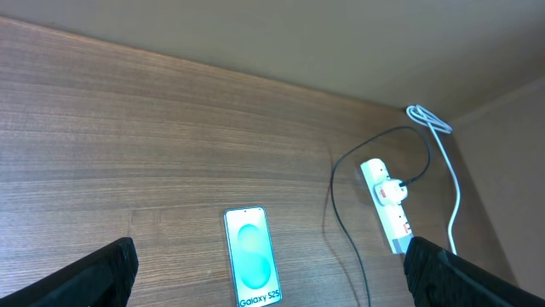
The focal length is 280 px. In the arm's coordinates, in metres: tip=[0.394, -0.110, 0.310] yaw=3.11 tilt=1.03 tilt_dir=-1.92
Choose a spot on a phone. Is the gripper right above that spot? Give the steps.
Phone: at (256, 280)
Where the gripper would land: (153, 286)
Gap right in the picture: about 0.143 m
Gap up in the picture: about 0.012 m
Picture right, in the arm's axes = (cos(yaw), sin(yaw)) = (cos(3.11), sin(3.11)) = (-1.000, 0.032)
Picture up, in the arm's axes = (-sin(yaw), cos(yaw)) = (-0.032, -1.000)
Move = gap right * picture right + gap up * picture up = 0.143 * (-1.000, 0.032) + 0.012 * (-0.032, -1.000) = (-0.143, -0.007) m
New position = tip + move = (0.394, -0.110) + (-0.143, -0.007) = (0.251, -0.117) m
Length of the move = sqrt((-0.143)^2 + (-0.007)^2) = 0.143 m
Lined up (within 0.02 m)? 0.143 >= 0.02, so no
